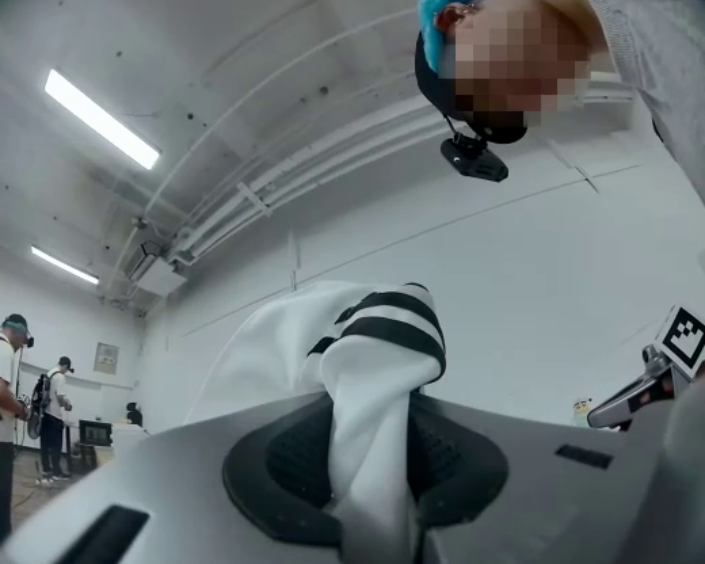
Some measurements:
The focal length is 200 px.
Which sits closer to the camera, the spot at column 193, row 320 or the spot at column 460, row 125, in this frame?
The spot at column 460, row 125 is the nearer one.
Quick one: depth of the spot at column 202, row 136? Round it.
That's 1.2 metres.
Can you tell me which is farther away, the spot at column 260, row 224 or the spot at column 303, row 237?
I'd go with the spot at column 260, row 224.
depth from camera for the spot at column 423, row 191
Round it.
It's 1.5 metres away.
Give me the depth of the spot at column 368, row 152. Round it.
That's 1.4 metres.
